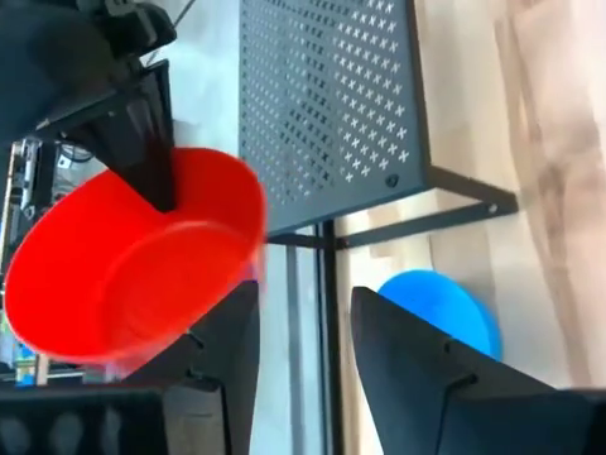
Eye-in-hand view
For horizontal centring in the image, the blue bowl at pixel 438,310 has to move to the left.
Answer: to be horizontally centred in the photo, the red bowl at pixel 135,259 moves right.
the depth move for the red bowl at pixel 135,259 to reach the blue bowl at pixel 438,310, relative to the camera, is farther
Gripper direction (vertical, image) to get away from the blue bowl at pixel 438,310: up.
